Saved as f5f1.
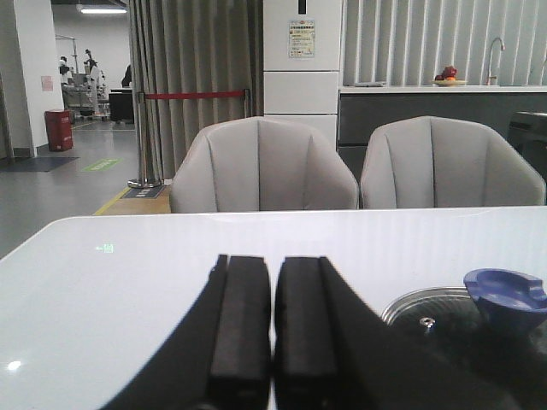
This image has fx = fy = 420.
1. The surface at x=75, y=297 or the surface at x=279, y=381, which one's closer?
The surface at x=279, y=381.
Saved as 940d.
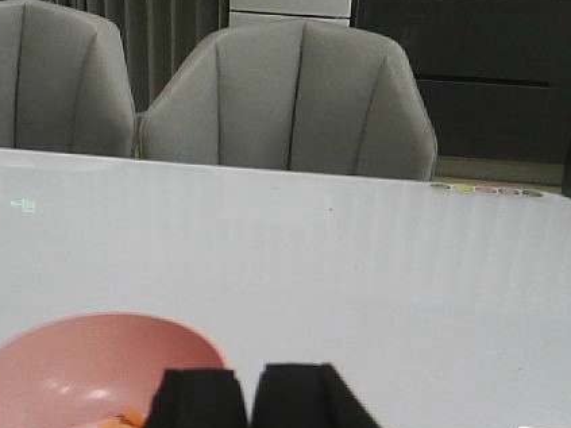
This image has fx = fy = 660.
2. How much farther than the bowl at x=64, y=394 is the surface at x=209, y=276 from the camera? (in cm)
20.8 centimetres.
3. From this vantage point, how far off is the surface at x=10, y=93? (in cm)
118.7 centimetres.
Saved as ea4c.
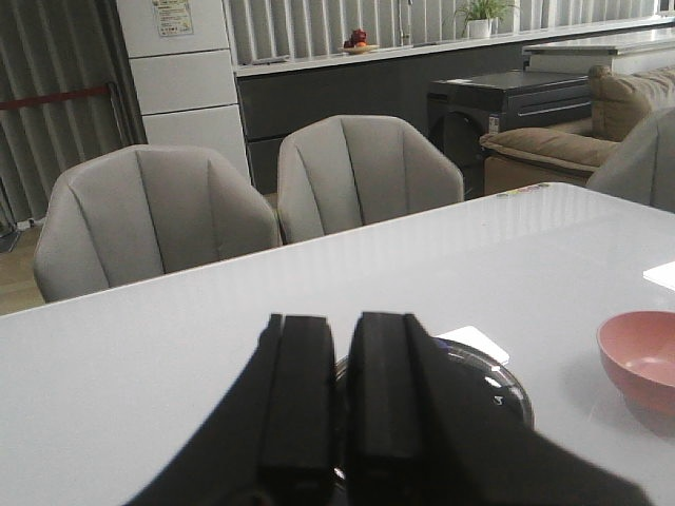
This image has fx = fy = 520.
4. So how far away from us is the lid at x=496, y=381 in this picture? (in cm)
42.7 centimetres.
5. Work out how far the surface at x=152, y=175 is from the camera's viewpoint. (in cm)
117.1 centimetres.
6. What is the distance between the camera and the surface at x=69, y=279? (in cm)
101.6 centimetres.
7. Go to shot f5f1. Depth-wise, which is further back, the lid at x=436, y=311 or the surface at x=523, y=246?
The surface at x=523, y=246.
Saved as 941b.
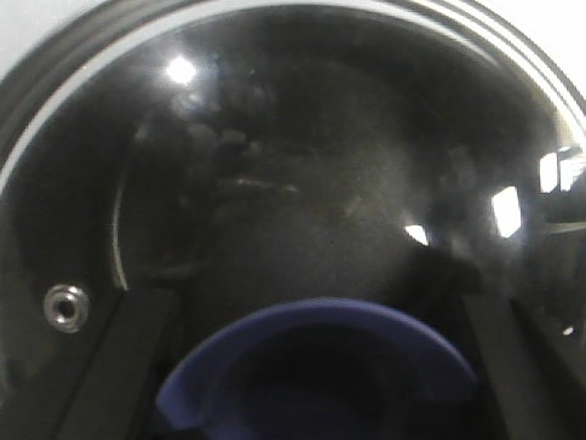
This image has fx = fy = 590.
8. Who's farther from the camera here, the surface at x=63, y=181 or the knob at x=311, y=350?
The surface at x=63, y=181.
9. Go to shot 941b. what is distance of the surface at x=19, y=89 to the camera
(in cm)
17.0 centimetres.
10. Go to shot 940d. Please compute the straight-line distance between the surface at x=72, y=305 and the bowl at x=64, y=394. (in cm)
15.0 centimetres.
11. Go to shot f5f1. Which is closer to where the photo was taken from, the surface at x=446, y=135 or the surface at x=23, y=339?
The surface at x=23, y=339.
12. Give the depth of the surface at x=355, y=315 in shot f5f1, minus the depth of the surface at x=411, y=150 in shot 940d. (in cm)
-96.9 centimetres.
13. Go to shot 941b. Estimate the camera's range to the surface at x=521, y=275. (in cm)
19.0 centimetres.
